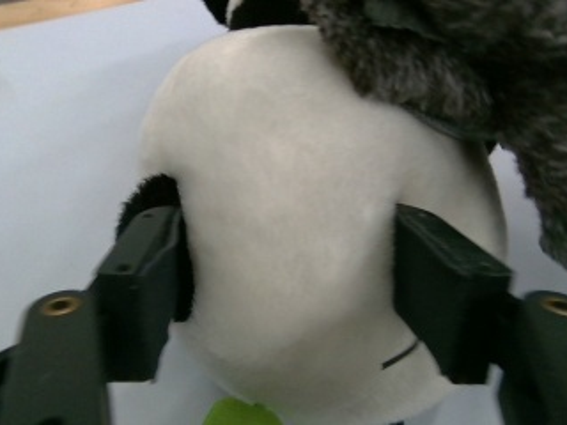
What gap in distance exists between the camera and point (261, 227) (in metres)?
0.107

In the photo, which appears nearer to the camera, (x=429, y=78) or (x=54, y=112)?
(x=429, y=78)

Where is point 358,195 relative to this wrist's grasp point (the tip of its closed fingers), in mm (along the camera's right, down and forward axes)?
(20, -12, -11)

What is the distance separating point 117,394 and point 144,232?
87mm

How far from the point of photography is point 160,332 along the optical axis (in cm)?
8.1

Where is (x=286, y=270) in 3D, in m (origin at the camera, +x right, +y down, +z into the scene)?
(0.001, 0.016, 0.107)

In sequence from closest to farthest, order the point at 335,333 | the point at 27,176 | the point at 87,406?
the point at 87,406 → the point at 335,333 → the point at 27,176

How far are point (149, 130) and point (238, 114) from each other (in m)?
0.025

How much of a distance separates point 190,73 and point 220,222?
40 millimetres

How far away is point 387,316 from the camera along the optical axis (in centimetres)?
9.7

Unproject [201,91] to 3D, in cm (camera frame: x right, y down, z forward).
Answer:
(-2.0, -2.9, 9.2)

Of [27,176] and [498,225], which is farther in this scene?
[27,176]

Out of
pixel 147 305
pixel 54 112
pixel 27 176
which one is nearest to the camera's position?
pixel 147 305

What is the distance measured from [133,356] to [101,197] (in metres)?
0.138

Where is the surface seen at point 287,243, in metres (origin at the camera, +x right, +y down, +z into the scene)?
(0.001, 0.009, 0.106)

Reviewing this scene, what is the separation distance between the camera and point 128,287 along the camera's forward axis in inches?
2.71

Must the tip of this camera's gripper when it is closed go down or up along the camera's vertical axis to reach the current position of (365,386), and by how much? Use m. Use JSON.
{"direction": "down", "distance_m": 0.047}

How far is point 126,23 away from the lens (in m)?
0.308

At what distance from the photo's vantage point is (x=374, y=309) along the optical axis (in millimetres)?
95

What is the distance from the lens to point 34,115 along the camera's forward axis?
0.699ft

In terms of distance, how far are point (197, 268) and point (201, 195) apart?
0.060 feet

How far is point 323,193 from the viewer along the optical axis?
107mm

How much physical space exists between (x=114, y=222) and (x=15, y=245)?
43 mm

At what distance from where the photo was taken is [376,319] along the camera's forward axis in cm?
9.6

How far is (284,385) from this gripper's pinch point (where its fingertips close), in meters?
0.044

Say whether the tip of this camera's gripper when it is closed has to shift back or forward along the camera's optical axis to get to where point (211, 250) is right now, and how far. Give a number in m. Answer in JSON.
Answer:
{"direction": "back", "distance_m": 0.021}
